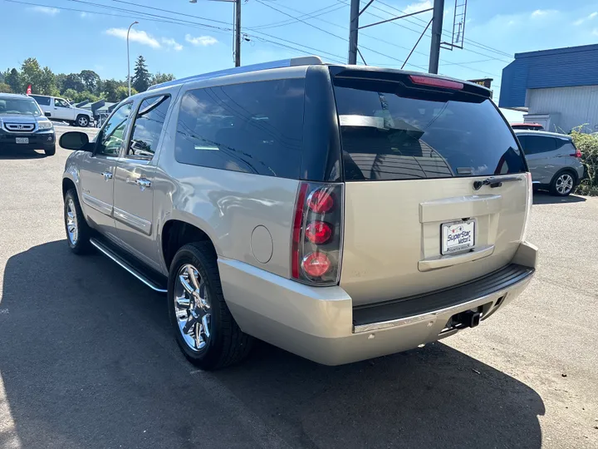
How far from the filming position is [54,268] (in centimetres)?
526

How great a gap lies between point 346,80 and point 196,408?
2053 millimetres

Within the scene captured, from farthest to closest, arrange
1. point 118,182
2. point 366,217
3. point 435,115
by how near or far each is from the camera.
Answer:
point 118,182
point 435,115
point 366,217

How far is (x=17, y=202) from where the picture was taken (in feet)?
28.6

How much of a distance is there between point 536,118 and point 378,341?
28.6m

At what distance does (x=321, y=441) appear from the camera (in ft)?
8.41

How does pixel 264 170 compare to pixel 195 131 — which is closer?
pixel 264 170

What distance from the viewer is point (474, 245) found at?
2.91 m

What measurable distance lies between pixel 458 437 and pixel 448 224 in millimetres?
1165

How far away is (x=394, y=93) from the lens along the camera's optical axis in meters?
2.75

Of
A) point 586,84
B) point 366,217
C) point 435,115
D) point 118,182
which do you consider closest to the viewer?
point 366,217

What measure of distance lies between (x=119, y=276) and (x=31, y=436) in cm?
267

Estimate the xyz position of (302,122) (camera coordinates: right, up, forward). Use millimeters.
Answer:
(20, 533, 2523)

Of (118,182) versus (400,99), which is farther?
(118,182)

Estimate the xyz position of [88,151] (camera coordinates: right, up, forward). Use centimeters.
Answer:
(-228, 79, 521)

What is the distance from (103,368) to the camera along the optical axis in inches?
127

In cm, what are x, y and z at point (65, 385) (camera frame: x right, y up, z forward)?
(-147, -101, 302)

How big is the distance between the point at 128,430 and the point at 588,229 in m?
8.27

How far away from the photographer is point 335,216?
7.74 feet

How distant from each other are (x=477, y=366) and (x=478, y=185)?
1.38m

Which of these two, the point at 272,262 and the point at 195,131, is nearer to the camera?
the point at 272,262

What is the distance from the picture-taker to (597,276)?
5645 mm

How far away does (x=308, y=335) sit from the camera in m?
2.40
